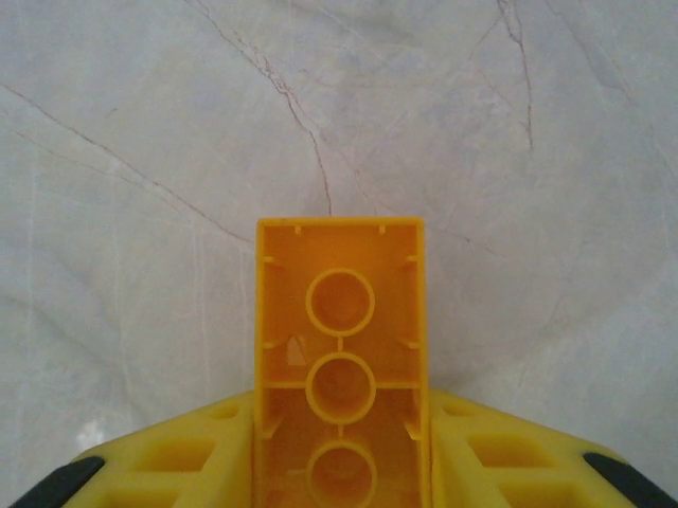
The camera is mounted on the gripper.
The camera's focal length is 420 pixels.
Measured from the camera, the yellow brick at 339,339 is 7.6cm away.
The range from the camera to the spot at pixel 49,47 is 11.3cm.
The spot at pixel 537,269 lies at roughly 10.0cm from the camera.
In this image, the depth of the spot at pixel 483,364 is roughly 9.8cm.
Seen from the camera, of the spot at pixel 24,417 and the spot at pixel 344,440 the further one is the spot at pixel 24,417.
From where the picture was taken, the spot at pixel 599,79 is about 10.4cm away.
